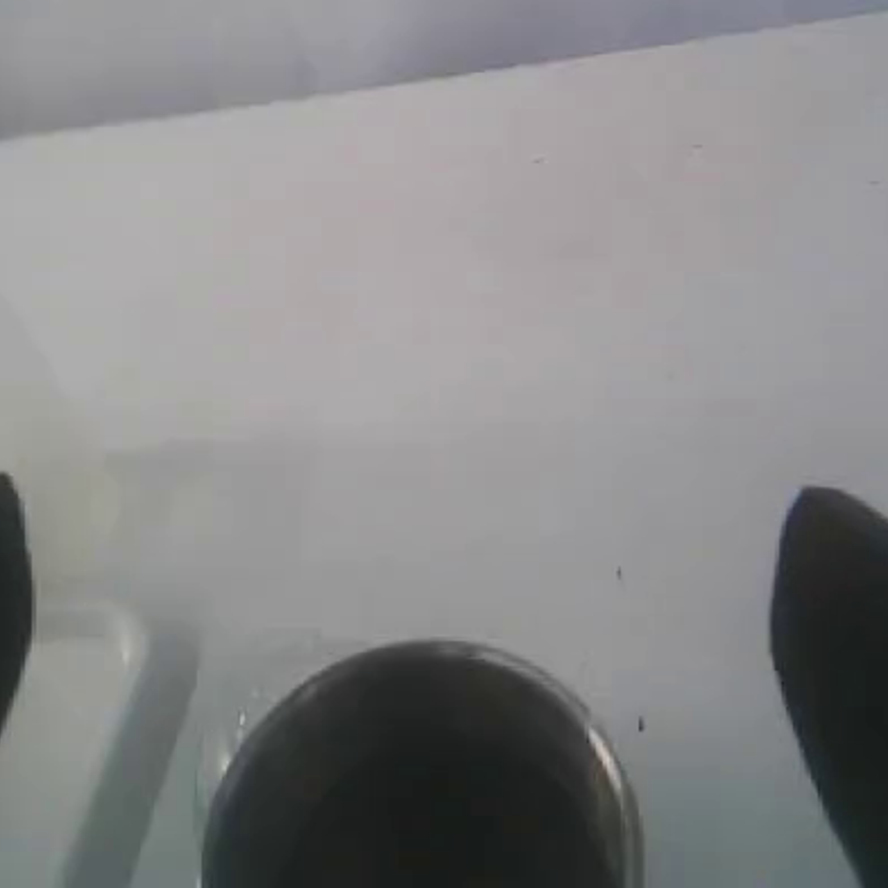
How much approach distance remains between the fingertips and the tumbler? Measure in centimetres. About 10.9 cm.
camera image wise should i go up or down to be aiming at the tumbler Down, in the image.
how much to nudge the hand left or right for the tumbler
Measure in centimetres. Roughly 0.6 cm right for the tumbler.
